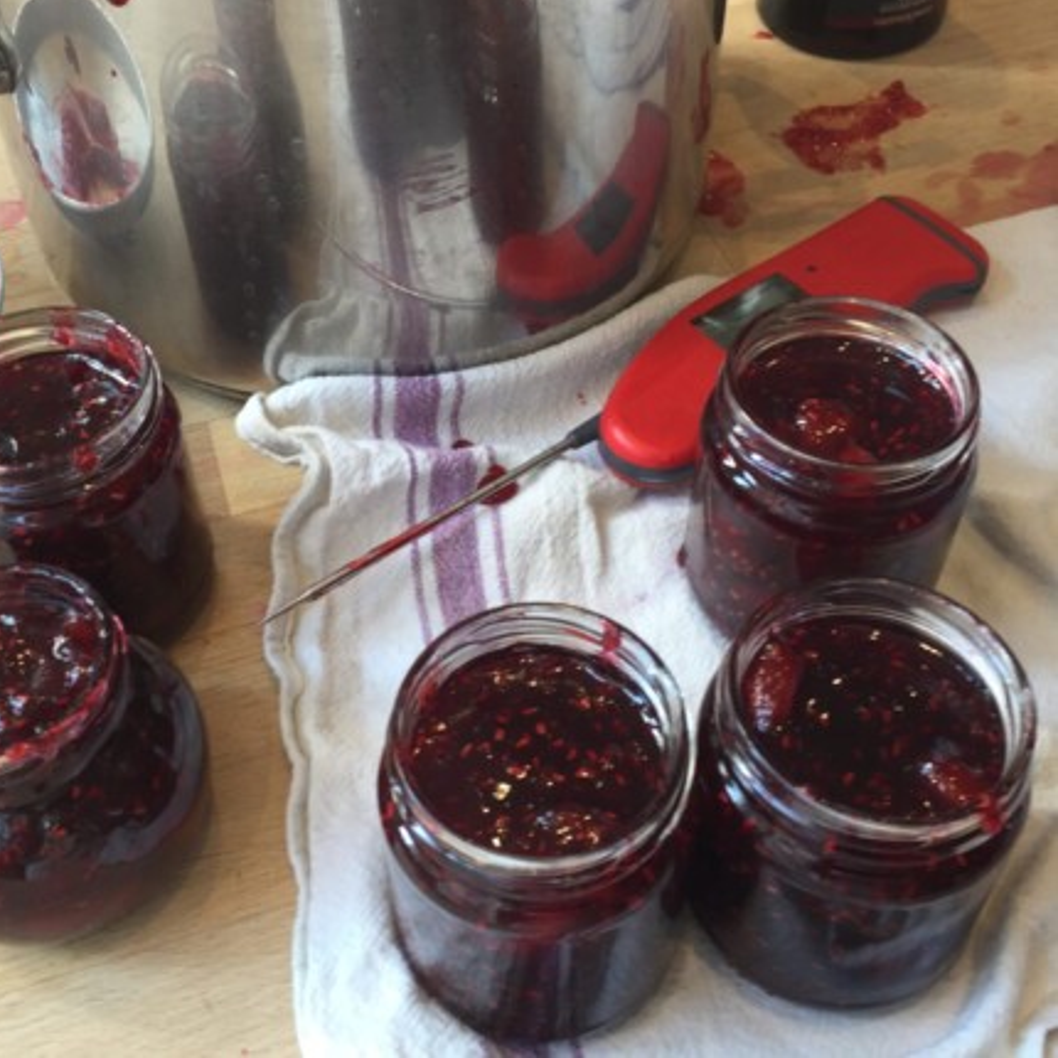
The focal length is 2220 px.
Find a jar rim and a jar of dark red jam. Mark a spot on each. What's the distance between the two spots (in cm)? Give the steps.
Jar rim: pixel (909, 618), depth ≈ 49.3 cm
Jar of dark red jam: pixel (537, 823), depth ≈ 46.6 cm
Offset across the image ≈ 9.3 cm
Depth offset = 49.3 - 46.6 = 2.7 cm
Distance = sqrt(offset across the image^2 + depth offset^2) = sqrt(9.3^2 + 2.7^2) = 9.7 cm
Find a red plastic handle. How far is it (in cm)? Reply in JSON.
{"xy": [798, 271], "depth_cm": 62.5}
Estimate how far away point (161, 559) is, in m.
0.557
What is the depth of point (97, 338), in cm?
56.7
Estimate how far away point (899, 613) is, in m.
0.494
